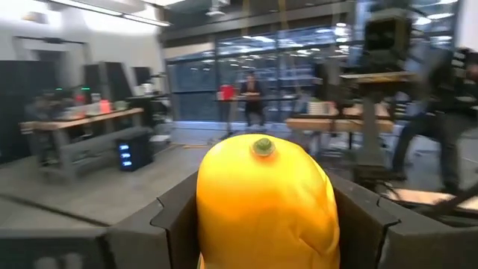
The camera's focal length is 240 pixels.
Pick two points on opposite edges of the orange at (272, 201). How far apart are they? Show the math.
True span ≈ 4.5 cm
Edge pixels: (196, 201), (334, 201)
Apparent span = 334 - 196 = 138 px
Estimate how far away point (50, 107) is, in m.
3.066
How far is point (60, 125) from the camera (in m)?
2.778
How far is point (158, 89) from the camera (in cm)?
436.0
